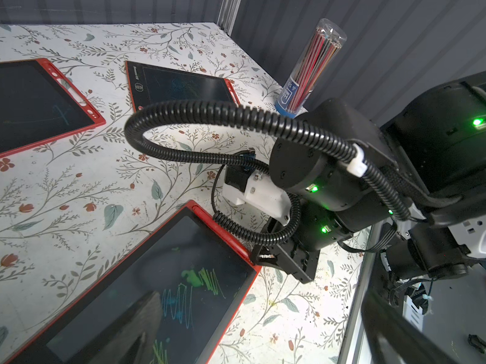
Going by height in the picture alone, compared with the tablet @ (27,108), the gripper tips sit lower.
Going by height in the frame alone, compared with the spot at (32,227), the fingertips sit lower.
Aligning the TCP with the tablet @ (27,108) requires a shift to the left.
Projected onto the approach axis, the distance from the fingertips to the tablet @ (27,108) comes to 22.7 centimeters.
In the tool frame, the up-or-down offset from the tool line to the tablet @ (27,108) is 4.7 centimeters up.
